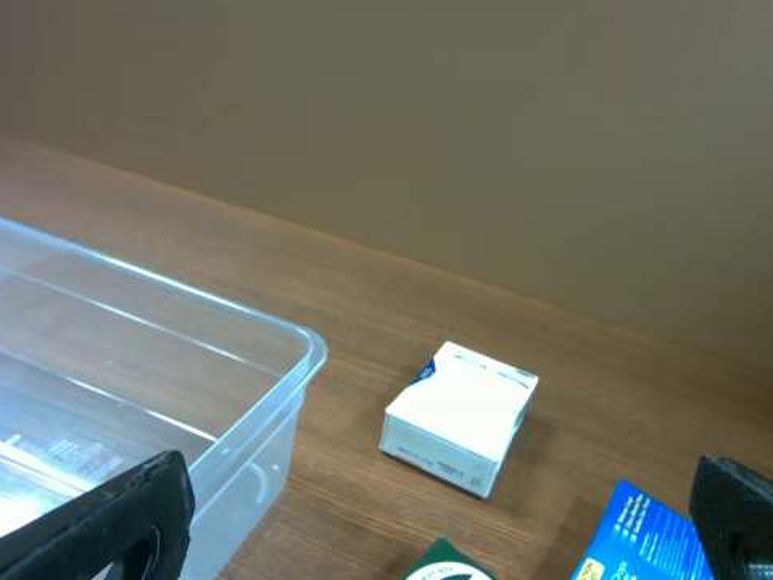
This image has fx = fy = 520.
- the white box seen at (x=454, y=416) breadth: 7.9 centimetres
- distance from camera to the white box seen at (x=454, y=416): 34.5 centimetres
